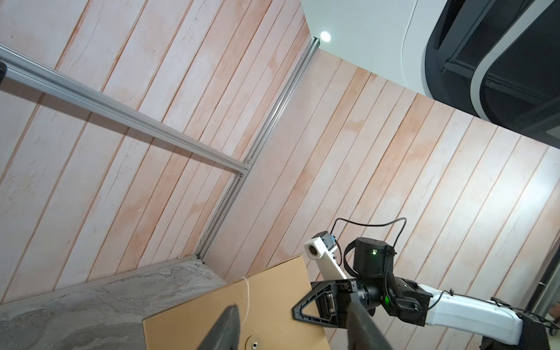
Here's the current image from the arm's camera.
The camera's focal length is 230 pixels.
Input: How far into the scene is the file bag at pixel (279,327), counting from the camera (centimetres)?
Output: about 31.3 centimeters
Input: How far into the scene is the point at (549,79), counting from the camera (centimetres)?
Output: about 201.7 centimeters
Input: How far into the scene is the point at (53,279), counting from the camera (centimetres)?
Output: about 50.1 centimeters
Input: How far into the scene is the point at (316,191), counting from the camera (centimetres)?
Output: about 88.3 centimeters
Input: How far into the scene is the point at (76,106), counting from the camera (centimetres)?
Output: about 41.4 centimeters
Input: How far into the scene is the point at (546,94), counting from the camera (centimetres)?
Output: about 206.8 centimeters
